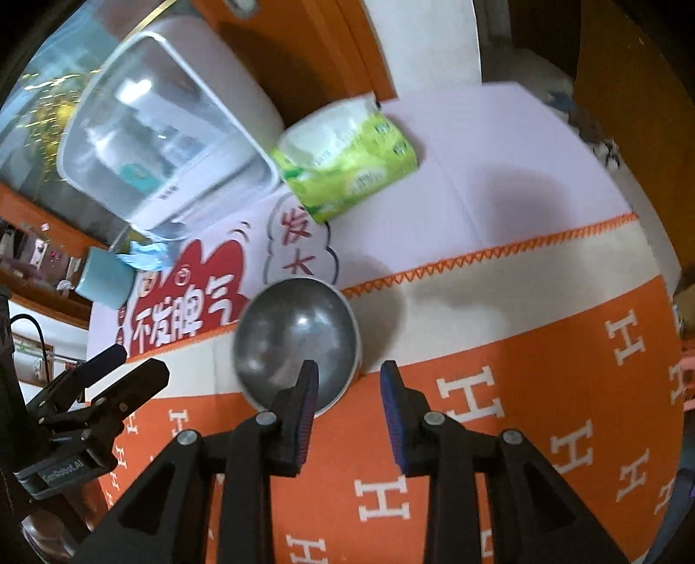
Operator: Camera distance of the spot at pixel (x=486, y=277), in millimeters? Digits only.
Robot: 208
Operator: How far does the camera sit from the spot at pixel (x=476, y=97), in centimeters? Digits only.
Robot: 27.7
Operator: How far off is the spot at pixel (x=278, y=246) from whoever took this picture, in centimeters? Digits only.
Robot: 29.7
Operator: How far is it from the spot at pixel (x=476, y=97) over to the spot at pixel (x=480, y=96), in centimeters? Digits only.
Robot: 0.9
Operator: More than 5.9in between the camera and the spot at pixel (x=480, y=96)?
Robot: yes
